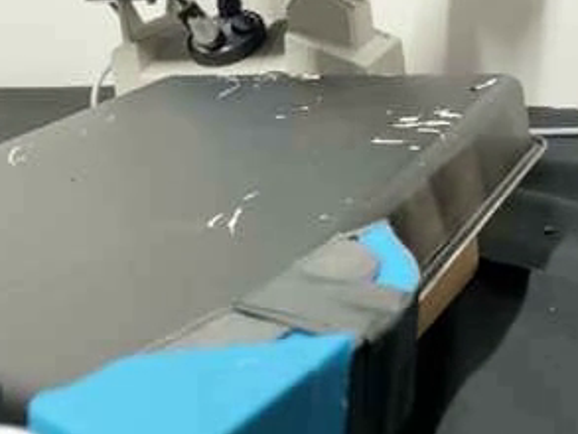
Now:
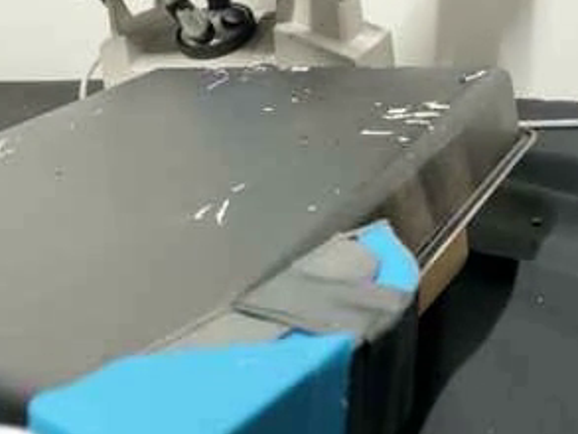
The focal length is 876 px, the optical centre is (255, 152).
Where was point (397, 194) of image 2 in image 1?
[408, 202]
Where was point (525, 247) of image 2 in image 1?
[537, 256]
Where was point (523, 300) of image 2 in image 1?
[535, 310]
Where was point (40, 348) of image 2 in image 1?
[54, 354]
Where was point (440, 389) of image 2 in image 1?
[451, 398]
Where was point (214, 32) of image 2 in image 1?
[224, 39]
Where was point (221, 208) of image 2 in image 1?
[233, 216]
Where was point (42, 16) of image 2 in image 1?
[54, 23]
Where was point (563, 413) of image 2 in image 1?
[574, 422]
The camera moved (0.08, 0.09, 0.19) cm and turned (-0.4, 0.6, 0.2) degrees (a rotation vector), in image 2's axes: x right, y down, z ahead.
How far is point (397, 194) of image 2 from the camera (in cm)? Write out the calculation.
Match in image 1: (408, 202)
Lens distortion: small
Corrected for the turn = (408, 202) rotated by (0.4, -0.6, -0.2) degrees = (399, 195)
Disparity in x = 399 − 397 = 2 px, too small to triangulate
Depth ≈ 37.7 cm
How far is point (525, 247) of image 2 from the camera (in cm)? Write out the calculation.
Match in image 1: (537, 256)
Lens distortion: small
Corrected for the turn = (537, 256) rotated by (0.4, -0.6, -0.2) degrees = (527, 249)
Disparity in x = 527 − 525 = 2 px, too small to triangulate
Depth ≈ 53.4 cm
